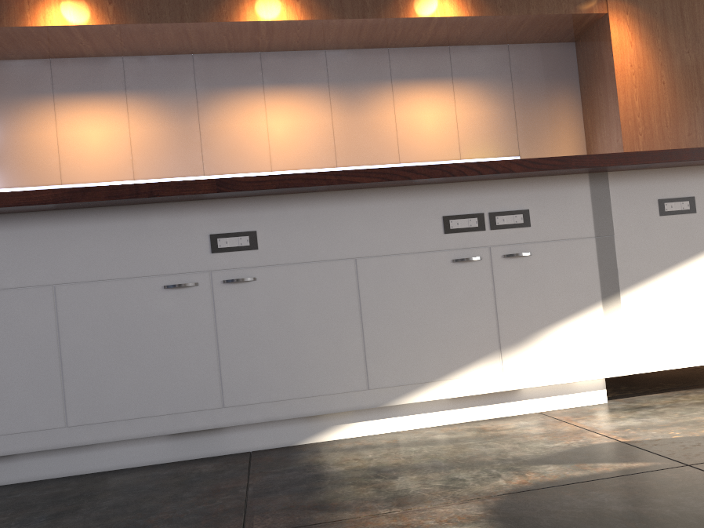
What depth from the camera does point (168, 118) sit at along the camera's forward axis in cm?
514

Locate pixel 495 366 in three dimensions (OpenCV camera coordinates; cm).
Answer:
(54, 39, 259)

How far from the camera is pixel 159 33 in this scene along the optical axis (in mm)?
4800

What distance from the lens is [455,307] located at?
2583 millimetres

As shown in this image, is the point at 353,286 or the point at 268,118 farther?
the point at 268,118

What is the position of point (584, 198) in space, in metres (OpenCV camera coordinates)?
(0.91, -0.26, 2.68)

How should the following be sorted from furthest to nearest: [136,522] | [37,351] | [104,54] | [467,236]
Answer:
1. [104,54]
2. [467,236]
3. [37,351]
4. [136,522]

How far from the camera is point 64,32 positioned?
15.3ft

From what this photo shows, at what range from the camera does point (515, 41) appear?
215 inches

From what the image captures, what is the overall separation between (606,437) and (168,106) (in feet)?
13.4

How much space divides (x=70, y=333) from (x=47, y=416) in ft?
0.95

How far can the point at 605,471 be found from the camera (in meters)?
1.71

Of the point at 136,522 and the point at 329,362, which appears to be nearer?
the point at 136,522

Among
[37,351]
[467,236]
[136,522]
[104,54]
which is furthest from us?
[104,54]

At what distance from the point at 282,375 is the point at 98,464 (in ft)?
2.30

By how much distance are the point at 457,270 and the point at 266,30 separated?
298cm

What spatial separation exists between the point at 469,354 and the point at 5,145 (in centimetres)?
391

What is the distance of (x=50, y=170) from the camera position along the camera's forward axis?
198 inches

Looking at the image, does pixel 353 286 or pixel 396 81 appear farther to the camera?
pixel 396 81

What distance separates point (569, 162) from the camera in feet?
8.38

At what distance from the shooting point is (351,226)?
8.39ft

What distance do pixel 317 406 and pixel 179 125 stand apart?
3.26 meters

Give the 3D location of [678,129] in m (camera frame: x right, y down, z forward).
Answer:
(2.42, -0.99, 5.05)
